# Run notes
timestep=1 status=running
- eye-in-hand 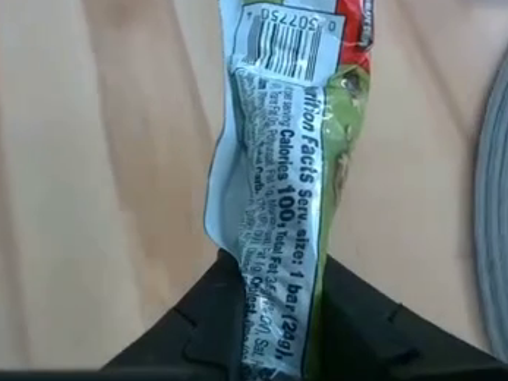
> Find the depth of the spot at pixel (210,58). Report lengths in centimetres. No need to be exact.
roughly 21 centimeters
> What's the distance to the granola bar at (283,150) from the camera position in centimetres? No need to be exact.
roughly 9 centimeters
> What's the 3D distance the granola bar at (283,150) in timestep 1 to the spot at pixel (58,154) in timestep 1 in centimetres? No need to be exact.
roughly 14 centimeters
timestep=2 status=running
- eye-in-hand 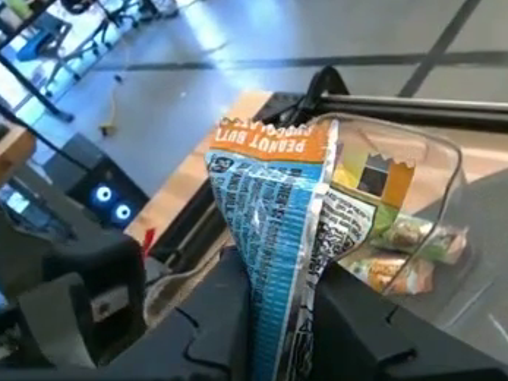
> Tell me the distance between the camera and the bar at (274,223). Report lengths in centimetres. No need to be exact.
roughly 9 centimeters
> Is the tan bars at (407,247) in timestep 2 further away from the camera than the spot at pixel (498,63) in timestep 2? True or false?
false
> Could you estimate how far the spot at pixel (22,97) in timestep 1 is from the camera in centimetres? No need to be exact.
roughly 21 centimeters
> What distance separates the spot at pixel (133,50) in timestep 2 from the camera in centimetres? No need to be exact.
roughly 446 centimeters
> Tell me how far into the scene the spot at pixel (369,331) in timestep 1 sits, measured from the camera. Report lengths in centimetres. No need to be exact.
roughly 7 centimeters
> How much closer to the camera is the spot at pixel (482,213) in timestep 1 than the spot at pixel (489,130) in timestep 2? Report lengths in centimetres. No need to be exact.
30 centimeters
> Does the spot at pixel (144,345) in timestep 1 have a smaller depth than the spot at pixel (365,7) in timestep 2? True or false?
true
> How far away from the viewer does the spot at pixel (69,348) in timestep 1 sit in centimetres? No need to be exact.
roughly 18 centimeters
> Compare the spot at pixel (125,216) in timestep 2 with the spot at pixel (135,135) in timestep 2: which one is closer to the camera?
the spot at pixel (125,216) in timestep 2
